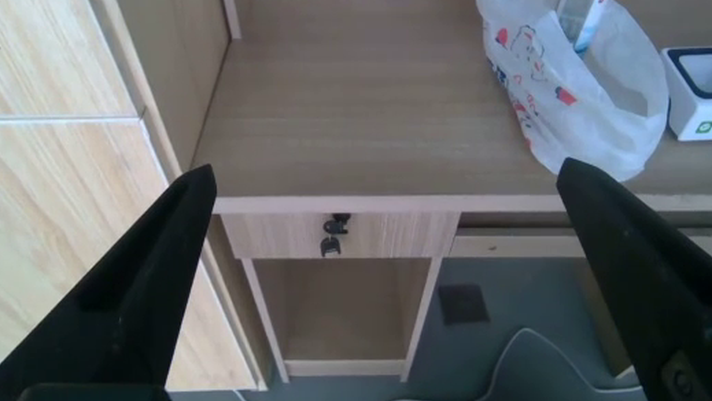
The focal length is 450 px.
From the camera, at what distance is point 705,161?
542mm

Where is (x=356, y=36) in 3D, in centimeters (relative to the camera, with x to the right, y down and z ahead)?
(0.1, -25.7, 69.9)

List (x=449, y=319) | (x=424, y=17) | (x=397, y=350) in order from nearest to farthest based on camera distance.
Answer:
(x=424, y=17)
(x=397, y=350)
(x=449, y=319)

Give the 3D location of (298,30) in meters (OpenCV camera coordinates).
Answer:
(-0.091, -0.270, 0.707)

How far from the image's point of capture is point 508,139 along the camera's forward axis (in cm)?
56.0

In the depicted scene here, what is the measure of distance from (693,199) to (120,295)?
0.61 metres

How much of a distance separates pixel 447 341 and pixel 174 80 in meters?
0.92

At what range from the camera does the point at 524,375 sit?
1.08 meters

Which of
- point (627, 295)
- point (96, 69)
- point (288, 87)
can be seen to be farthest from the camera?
point (288, 87)

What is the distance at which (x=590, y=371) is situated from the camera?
108.7 centimetres

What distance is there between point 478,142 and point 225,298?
444mm

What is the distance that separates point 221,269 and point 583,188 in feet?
1.93

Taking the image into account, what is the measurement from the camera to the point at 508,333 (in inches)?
44.87

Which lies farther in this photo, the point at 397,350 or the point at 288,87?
the point at 397,350

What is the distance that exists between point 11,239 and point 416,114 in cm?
55.4

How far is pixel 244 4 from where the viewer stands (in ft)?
2.34

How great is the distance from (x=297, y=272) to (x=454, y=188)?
67.9 centimetres

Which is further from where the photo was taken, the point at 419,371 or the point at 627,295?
the point at 419,371

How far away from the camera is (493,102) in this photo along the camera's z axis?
605mm

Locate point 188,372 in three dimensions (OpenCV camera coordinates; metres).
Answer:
(-0.357, 0.369, 0.944)

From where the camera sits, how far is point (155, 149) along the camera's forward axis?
44.2 cm

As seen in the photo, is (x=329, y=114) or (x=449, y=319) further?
(x=449, y=319)

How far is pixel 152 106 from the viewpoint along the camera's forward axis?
0.42 meters
